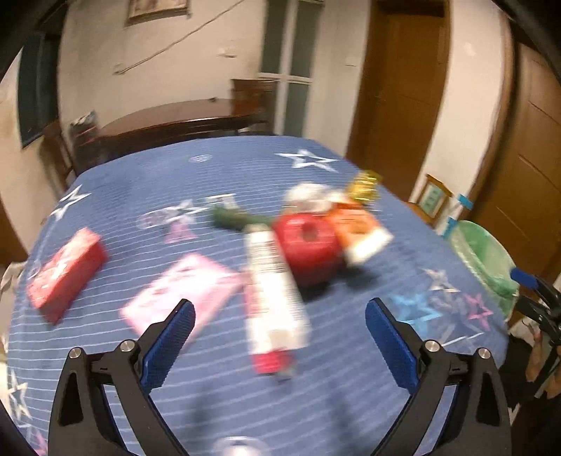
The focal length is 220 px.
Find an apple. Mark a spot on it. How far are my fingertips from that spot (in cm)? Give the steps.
Where the fingertips would meet: at (280, 294), depth ≈ 13.1 cm
Apple: at (312, 250), depth ≈ 19.4 cm
Forward = object depth - fingertip depth = 19.4 - 13.1 = 6.3 cm
Right of the fingertips ≈ 2.9 cm
Down from the fingertips ≈ -2.4 cm
Straight-line distance = √(forward² + right² + down²) = √(6.3² + 2.9² + (-2.4)²) = 7.3 cm
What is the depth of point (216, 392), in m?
0.136
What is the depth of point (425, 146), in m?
1.189
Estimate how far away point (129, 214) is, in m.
0.286
